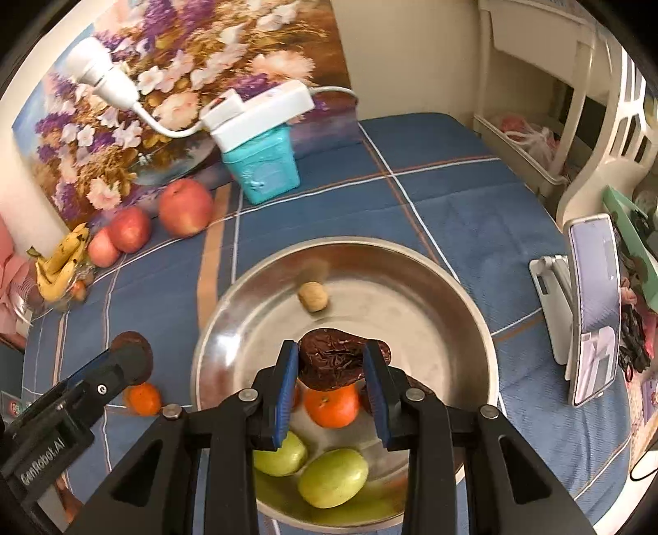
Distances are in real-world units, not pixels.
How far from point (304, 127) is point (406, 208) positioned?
0.184 m

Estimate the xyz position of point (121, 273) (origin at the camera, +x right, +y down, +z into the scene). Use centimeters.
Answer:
(-32.8, -1.4, 30.0)

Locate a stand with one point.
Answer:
(592, 313)

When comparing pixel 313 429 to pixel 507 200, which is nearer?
pixel 313 429

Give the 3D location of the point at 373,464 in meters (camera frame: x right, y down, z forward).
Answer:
(0.034, 0.136, 0.151)

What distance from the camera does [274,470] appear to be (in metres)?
0.138

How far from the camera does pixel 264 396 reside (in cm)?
8.0

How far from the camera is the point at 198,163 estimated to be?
0.310m

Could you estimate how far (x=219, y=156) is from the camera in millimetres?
310

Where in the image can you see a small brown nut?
(313, 296)

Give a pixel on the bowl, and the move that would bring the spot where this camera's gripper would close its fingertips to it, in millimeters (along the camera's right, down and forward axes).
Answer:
[411, 264], offset (66, -51, 64)

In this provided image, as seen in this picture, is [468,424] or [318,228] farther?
[318,228]

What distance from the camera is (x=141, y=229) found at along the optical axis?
301 millimetres

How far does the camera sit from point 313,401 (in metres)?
0.155

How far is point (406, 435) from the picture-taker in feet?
0.212

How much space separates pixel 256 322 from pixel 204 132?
275 millimetres

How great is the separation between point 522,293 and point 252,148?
1.026 feet

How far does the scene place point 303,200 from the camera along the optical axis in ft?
0.946

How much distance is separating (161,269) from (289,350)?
0.269 metres

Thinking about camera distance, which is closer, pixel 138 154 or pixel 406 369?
pixel 406 369
